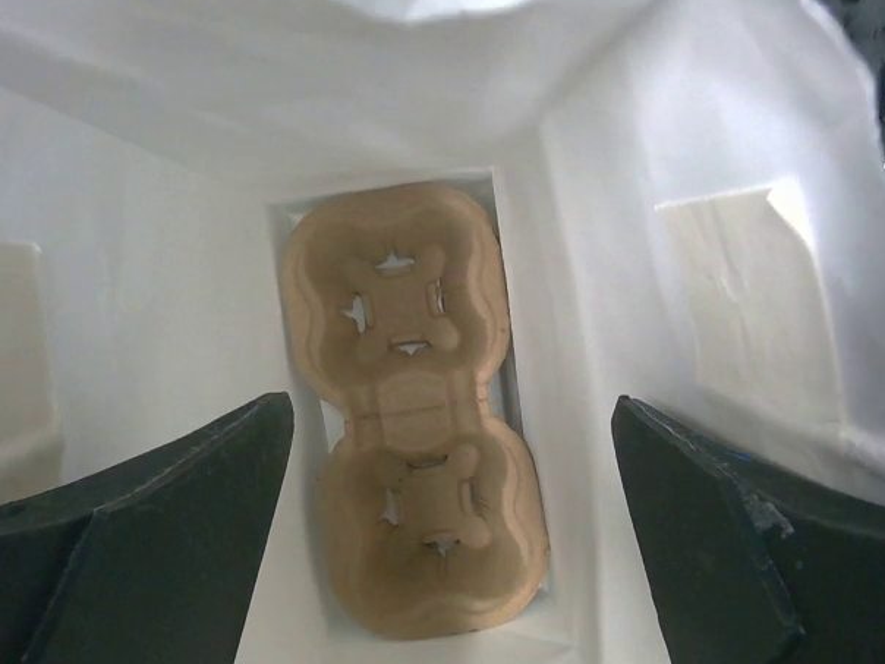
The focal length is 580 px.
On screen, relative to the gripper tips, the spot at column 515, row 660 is lower.
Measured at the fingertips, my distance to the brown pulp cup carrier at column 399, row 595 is 179 millimetres.
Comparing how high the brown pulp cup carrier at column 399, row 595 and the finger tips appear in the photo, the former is lower.
